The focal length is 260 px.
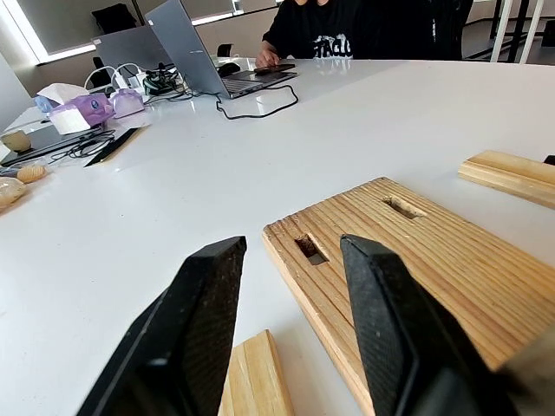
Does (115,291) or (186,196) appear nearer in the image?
(115,291)

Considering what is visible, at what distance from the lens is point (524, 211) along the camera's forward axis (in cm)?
21.1

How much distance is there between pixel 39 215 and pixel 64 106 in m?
0.443

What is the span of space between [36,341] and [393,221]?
0.294m

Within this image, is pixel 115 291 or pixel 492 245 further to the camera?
pixel 115 291

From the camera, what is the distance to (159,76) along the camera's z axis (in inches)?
38.60

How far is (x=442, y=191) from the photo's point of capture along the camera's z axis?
0.253 metres

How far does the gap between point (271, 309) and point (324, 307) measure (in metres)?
0.049

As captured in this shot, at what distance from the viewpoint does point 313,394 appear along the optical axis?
137 mm

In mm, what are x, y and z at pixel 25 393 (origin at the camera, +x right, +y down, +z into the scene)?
(-176, 115, 173)

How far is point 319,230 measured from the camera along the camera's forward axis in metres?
0.207

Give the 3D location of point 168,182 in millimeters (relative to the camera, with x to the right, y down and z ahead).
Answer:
(-178, -64, 401)

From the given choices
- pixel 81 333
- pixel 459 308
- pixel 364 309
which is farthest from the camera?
pixel 81 333

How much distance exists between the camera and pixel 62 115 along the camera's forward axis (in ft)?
2.174

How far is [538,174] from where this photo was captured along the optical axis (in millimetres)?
216

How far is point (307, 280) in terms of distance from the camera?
0.171 metres

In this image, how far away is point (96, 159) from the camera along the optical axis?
527 mm

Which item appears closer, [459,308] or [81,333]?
[459,308]

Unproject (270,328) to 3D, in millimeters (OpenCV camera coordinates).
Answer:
(-10, 70, 175)

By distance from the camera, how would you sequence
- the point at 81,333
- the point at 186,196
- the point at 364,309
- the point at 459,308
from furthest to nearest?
1. the point at 186,196
2. the point at 81,333
3. the point at 459,308
4. the point at 364,309

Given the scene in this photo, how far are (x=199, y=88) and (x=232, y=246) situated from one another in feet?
2.932

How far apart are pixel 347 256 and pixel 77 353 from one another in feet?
0.720

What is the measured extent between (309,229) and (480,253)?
0.112 metres
